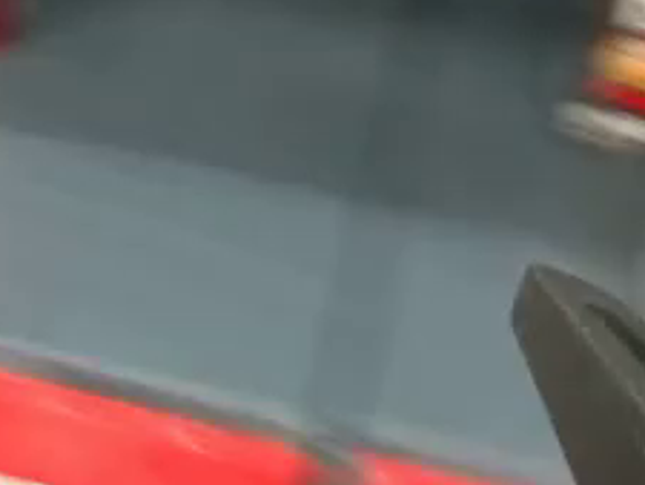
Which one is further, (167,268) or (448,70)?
(448,70)

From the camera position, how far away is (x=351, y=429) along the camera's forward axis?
311mm

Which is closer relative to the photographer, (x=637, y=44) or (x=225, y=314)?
(x=225, y=314)

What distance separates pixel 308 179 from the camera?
15.89 inches

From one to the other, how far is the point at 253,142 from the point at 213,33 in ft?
0.284

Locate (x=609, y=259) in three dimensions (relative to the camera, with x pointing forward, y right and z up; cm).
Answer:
(39.4, 10.6, -0.7)

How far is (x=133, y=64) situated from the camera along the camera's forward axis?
44.8cm

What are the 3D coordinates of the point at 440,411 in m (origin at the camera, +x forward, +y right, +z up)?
(0.323, 0.037, -0.056)

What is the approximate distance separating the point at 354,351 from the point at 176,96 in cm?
16.3

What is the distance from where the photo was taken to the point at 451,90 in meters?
0.466

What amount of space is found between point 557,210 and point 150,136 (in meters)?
0.169

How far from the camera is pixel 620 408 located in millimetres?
108

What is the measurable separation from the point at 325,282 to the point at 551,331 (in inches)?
9.35

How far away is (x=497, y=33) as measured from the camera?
507 millimetres

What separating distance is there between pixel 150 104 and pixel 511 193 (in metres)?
0.159

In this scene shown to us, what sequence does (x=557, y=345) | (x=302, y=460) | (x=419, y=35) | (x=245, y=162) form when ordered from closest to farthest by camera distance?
(x=557, y=345) → (x=302, y=460) → (x=245, y=162) → (x=419, y=35)

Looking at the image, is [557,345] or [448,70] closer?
[557,345]

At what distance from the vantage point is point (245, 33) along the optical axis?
47.9 centimetres

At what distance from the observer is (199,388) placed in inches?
12.25

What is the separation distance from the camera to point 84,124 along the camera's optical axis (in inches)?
16.11

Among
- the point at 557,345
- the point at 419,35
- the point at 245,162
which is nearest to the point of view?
the point at 557,345

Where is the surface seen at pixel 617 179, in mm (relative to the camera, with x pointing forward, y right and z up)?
(434, 119, 25)

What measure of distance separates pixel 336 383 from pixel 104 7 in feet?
0.840
